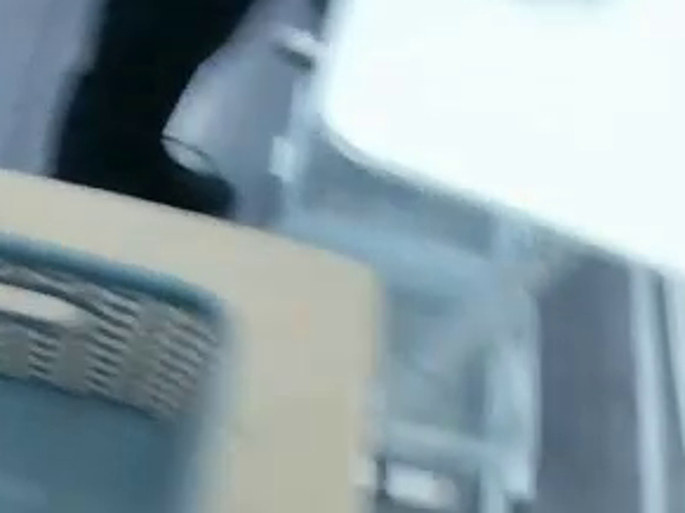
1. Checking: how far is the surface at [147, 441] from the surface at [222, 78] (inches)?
Approximately 59.8 in.
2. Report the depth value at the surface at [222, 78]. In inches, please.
Approximately 73.8 in.
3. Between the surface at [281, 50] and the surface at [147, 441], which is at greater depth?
The surface at [281, 50].
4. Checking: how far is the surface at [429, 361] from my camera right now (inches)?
Approximately 42.1 in.
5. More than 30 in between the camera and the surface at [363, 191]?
Yes.
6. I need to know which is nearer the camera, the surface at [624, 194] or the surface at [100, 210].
The surface at [100, 210].
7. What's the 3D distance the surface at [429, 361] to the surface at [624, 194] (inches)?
Approximately 16.6 in.
